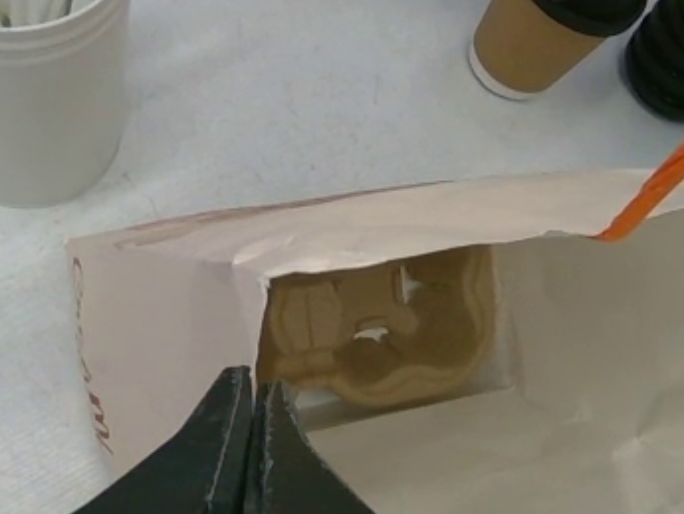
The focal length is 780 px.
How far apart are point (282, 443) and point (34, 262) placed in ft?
1.157

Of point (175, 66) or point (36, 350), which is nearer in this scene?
point (36, 350)

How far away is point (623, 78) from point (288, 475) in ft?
1.873

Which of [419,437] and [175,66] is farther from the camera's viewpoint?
[175,66]

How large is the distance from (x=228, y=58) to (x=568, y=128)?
0.241 m

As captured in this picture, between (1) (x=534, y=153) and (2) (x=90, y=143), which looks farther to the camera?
(1) (x=534, y=153)

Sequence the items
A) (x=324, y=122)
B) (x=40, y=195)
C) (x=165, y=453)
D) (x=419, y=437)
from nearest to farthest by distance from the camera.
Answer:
(x=165, y=453), (x=419, y=437), (x=40, y=195), (x=324, y=122)

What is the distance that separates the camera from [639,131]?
58.3cm

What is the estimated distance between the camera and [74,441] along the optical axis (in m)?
0.386

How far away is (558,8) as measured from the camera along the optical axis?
1.524 ft

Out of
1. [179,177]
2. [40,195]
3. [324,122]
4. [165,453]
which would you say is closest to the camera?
[165,453]

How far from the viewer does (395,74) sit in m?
0.541

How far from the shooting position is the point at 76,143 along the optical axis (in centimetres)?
39.4

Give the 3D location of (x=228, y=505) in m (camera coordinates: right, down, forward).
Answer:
(-0.013, 0.028, 0.084)

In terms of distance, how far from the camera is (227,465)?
96mm

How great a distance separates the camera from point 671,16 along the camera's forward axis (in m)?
0.547

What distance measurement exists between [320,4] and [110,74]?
0.713 feet

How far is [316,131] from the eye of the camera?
1.654 feet

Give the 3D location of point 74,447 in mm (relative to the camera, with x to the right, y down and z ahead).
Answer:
(-137, 97, 385)

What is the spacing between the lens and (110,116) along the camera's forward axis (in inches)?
16.04

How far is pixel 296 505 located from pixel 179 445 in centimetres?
2.5

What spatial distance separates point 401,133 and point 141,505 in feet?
1.503

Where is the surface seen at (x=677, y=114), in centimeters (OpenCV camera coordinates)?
(23.8, -10.1, 58.1)
